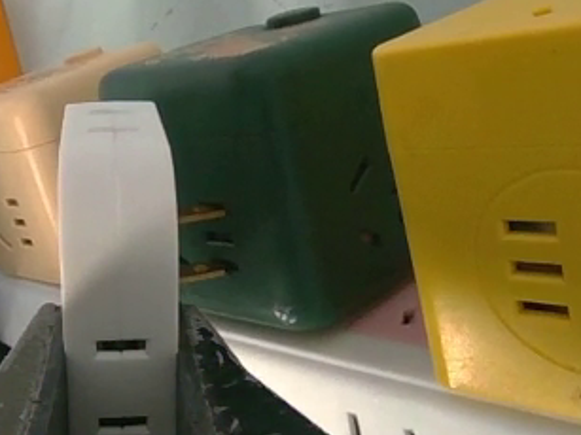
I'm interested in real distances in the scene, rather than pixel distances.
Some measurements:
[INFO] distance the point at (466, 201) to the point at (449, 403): 39 mm
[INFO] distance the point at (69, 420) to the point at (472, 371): 66 mm
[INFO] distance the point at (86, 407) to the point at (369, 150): 84 mm
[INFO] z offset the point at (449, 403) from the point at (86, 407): 27 mm
